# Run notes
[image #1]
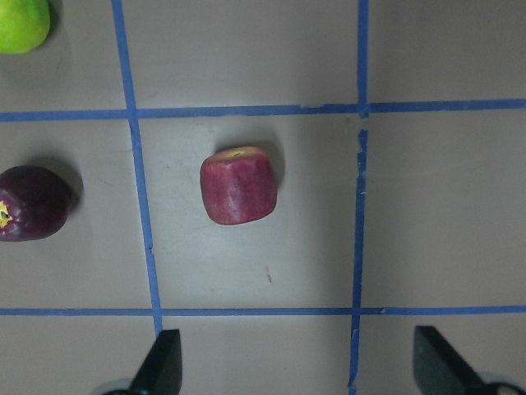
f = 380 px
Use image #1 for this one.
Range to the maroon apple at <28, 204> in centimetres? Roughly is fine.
36 centimetres, roughly.
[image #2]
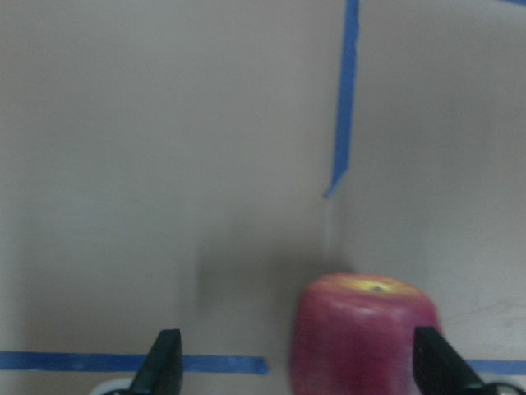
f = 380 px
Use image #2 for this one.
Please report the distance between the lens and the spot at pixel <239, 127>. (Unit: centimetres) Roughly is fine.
About 21 centimetres from the camera.
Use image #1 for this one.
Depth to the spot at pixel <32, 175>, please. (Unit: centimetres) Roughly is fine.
Depth: 38 centimetres.
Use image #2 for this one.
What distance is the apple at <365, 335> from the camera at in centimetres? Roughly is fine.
It's about 16 centimetres away.
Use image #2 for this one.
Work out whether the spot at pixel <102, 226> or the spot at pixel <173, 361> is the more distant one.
The spot at pixel <102, 226> sits farther back.
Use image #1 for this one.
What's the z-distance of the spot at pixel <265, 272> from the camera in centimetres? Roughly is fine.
Its depth is about 44 centimetres.
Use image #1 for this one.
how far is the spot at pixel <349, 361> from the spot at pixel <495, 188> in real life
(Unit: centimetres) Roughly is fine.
Somewhere around 27 centimetres.
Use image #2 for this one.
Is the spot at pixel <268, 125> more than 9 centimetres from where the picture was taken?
Yes
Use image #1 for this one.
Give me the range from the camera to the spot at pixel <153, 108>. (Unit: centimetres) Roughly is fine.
Its depth is about 39 centimetres.
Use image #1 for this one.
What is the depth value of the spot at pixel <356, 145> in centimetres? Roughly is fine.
The depth is 40 centimetres.
